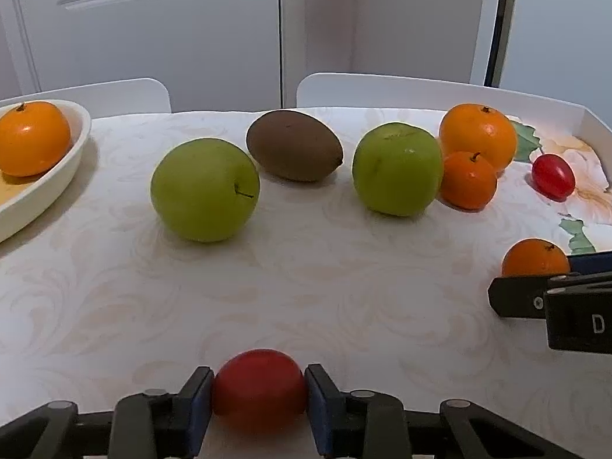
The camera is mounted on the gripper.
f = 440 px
From which side of the photo should a sideways-moving cover start so that the small red fruit @ <552, 176> stays visible longer than the apple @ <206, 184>, right or left?
Options: right | left
-> left
If a scanner moves across this frame right to left, which of the orange @ <31, 137> or the apple gets scanned earlier?
Options: the apple | the orange
-> the apple
After a pan to centre the small red fruit @ <552, 176> that goes twice as far as needed, on which side of centre does the small red fruit @ <552, 176> end up, left or right?
Options: left | right
-> left
